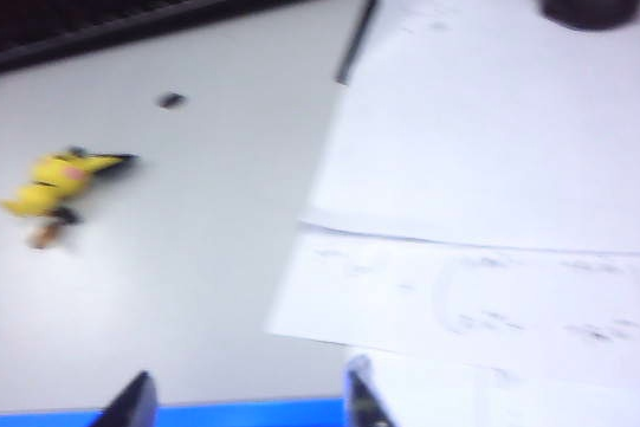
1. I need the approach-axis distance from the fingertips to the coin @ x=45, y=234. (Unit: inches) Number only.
7.6
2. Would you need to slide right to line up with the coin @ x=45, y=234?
nope
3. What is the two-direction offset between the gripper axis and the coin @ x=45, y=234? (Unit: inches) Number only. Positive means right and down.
-5.8, 4.8
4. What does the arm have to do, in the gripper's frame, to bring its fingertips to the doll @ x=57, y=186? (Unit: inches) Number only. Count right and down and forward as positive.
-5.7, 4.0, 8.4
